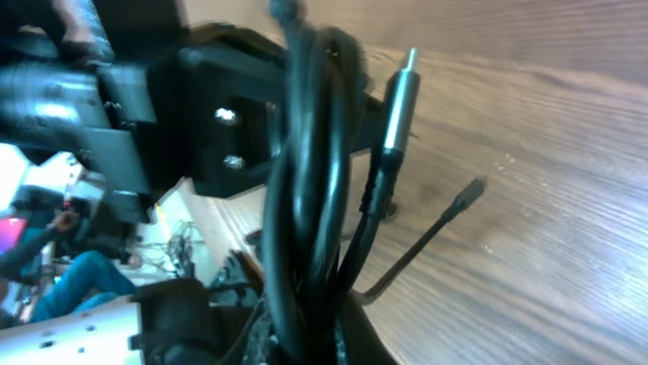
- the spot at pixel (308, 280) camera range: 7.4 centimetres
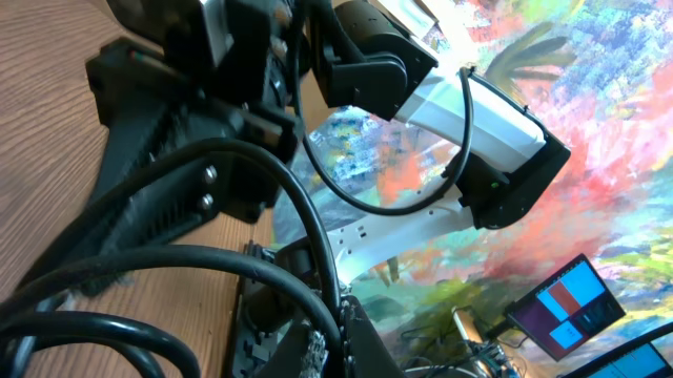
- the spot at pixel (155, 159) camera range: 14.4 centimetres
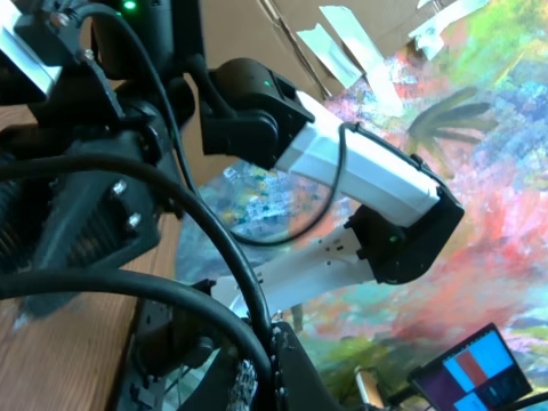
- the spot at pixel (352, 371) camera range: 150.8 centimetres
